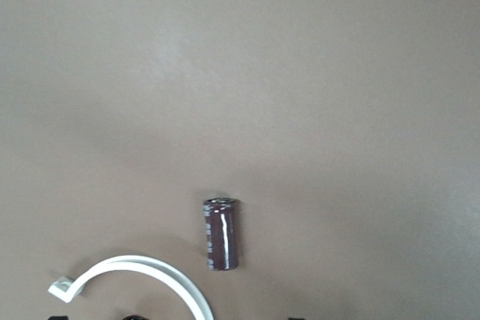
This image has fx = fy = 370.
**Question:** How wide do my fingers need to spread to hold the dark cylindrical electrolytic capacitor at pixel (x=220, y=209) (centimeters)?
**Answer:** around 2.5 cm

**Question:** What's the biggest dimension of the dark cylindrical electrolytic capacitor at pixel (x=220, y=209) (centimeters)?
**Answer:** around 6.4 cm

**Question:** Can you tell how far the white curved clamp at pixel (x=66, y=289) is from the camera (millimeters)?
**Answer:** around 379 mm

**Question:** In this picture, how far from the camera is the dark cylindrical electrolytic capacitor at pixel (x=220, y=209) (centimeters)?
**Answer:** around 31.8 cm

